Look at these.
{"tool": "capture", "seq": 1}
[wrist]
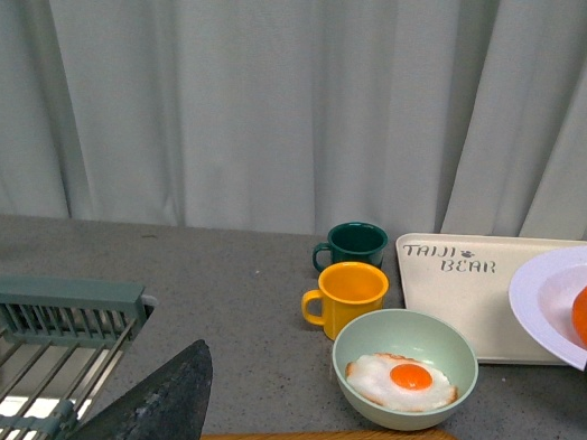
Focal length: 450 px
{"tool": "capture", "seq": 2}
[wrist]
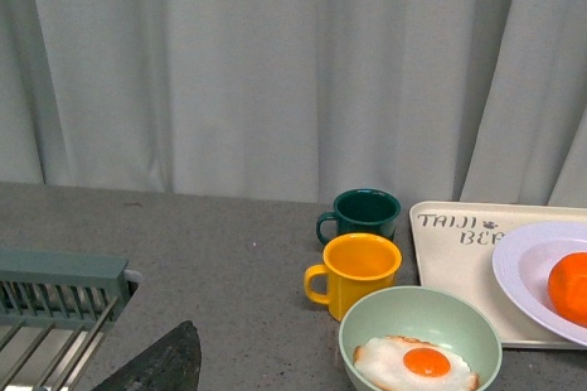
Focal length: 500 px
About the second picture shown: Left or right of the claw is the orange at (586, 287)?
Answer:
right
